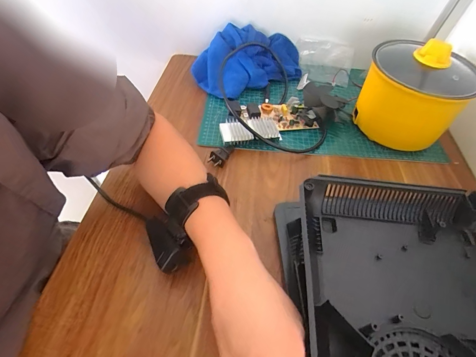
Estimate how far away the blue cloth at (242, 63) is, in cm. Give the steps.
Opposite edges: (191, 68), (300, 68)
True size: about 22.3 cm
Size in the image = 300 - 191 = 109 px
Focal length: about 270 px
Depth = focal length * true size / size in the image = 270 * 22.3 / 109 = 55.2 cm
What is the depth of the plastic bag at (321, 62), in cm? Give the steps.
Opposite edges: (295, 45), (353, 57)
True size: about 13.1 cm
Size in the image = sqrt((353 - 295)^2 + (57 - 45)^2) = 59 px
Depth = focal length * true size / size in the image = 270 * 13.1 / 59 = 59.9 cm
